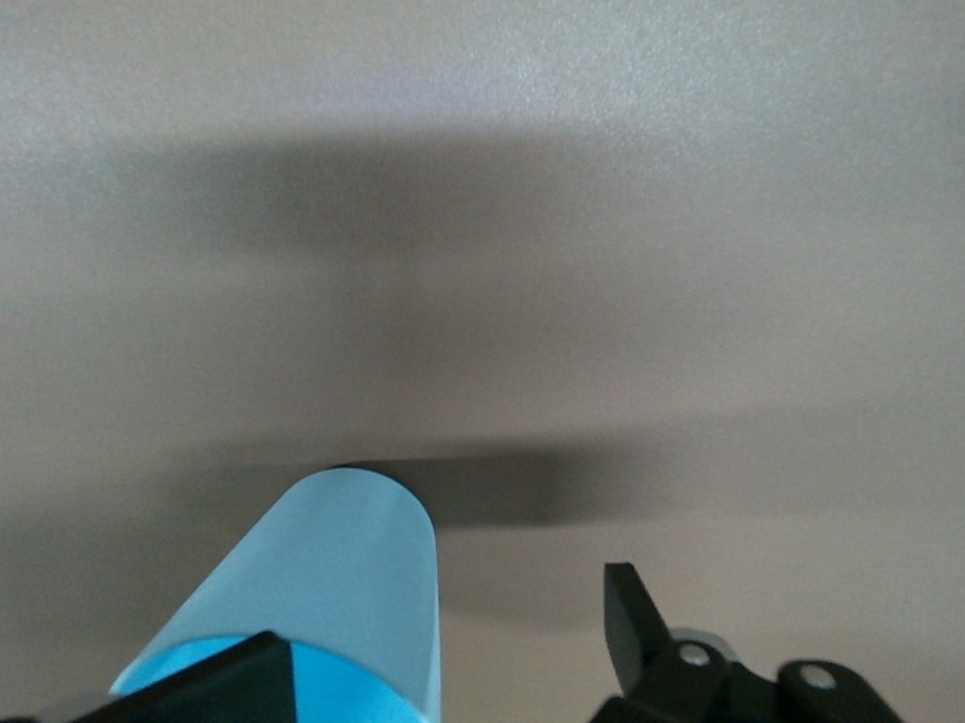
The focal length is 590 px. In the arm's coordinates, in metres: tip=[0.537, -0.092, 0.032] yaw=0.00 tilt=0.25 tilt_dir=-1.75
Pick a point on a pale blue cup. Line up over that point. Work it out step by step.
Pale blue cup: at (340, 580)
Spot straight below the gripper: (447, 576)
Error right in the picture ≈ -0.024 m
Error up in the picture ≈ 0.016 m
Picture right, in the arm's axes = (cos(yaw), sin(yaw)) = (cos(0.00), sin(0.00)) = (1.000, 0.000)
Picture up, in the arm's axes = (-sin(yaw), cos(yaw)) = (0.000, 1.000)
Move = error right · picture right + error up · picture up = -0.024 · (1.000, 0.000) + 0.016 · (0.000, 1.000) = (-0.024, 0.016) m
Target = tip + move = (0.537, -0.092) + (-0.024, 0.016) = (0.513, -0.076) m
Distance to move = √((-0.024)² + 0.016²) = 0.029 m
Lined up before moving (within 0.02 m)? 0.029 ≥ 0.02, so no
